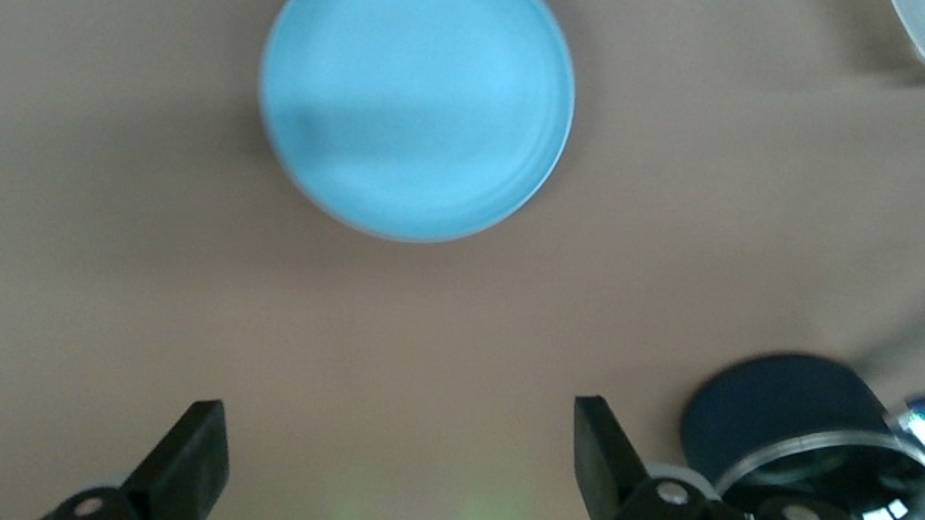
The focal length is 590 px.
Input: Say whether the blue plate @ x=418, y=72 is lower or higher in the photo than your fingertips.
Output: In the photo, the blue plate @ x=418, y=72 appears higher than the fingertips.
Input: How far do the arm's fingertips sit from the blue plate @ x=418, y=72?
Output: I estimate 10.3 in.
